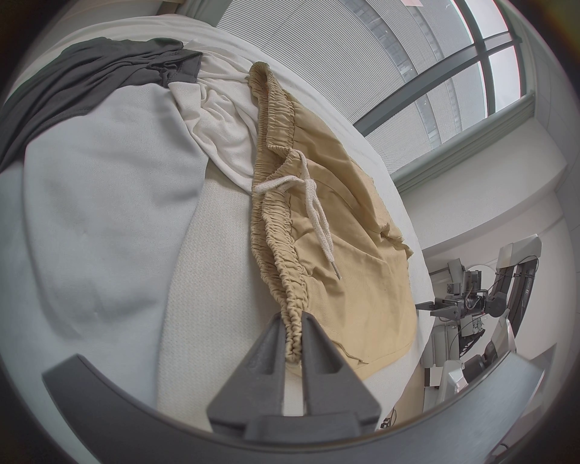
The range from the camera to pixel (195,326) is 0.075 m.
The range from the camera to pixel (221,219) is 0.114 m.
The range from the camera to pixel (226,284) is 0.099 m.
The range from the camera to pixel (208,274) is 0.093 m.
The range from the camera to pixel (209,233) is 0.105 m.
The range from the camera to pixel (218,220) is 0.113 m.
